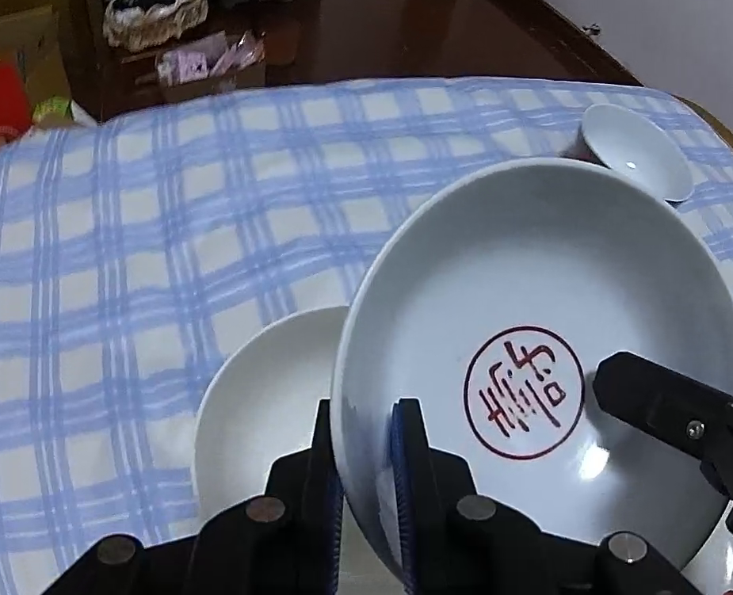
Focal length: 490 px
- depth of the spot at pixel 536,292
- About 14.2 centimeters.
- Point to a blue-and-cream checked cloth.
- 99,249
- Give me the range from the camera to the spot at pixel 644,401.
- About 12.0 centimeters.
